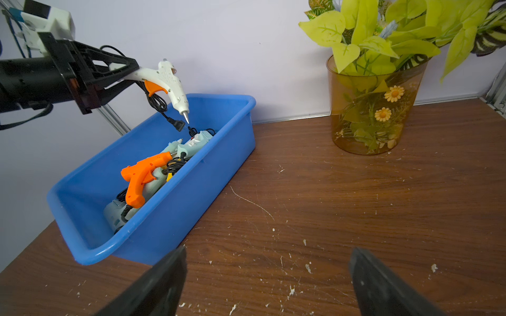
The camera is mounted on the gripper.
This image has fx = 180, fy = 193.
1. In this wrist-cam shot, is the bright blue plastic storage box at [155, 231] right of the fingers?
no
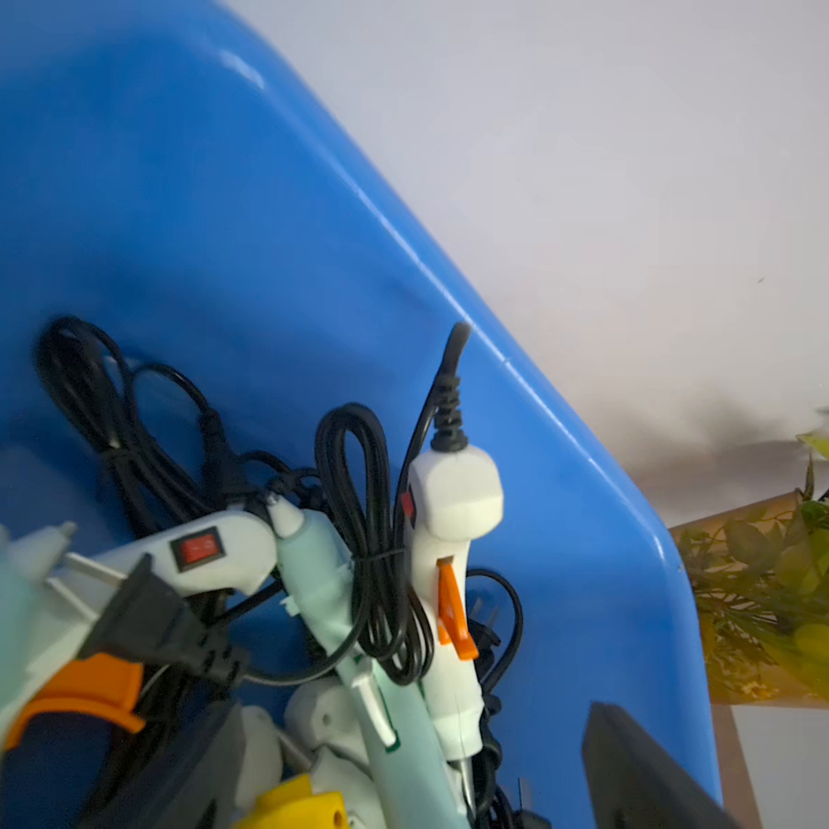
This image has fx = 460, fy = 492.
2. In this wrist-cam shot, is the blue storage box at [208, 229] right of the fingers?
no
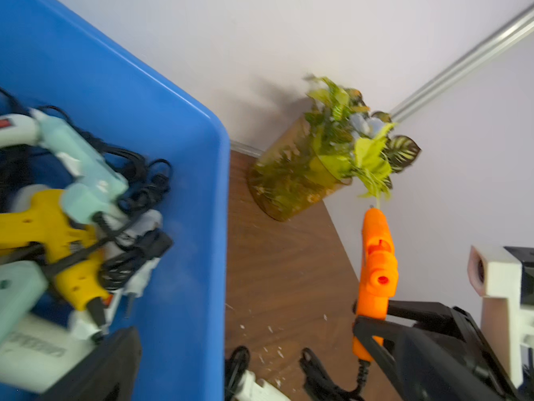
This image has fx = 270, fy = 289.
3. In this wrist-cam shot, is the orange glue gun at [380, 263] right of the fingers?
yes
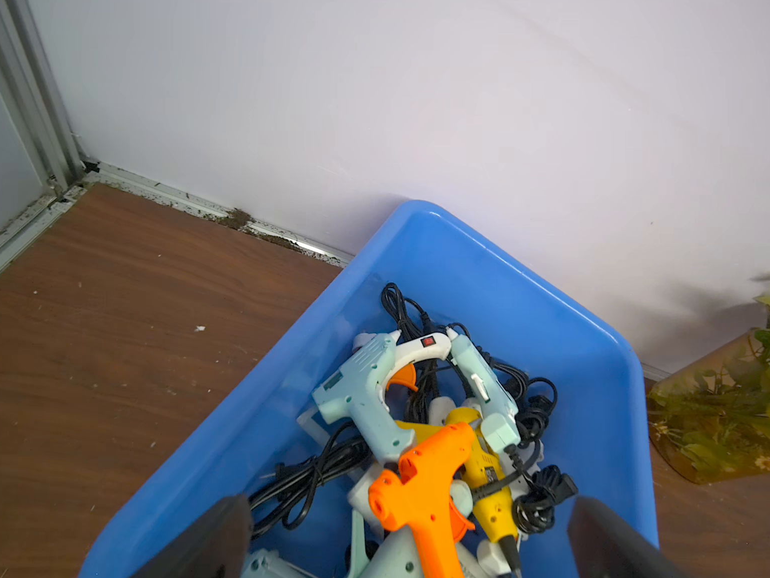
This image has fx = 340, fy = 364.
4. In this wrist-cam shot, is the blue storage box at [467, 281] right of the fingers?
yes
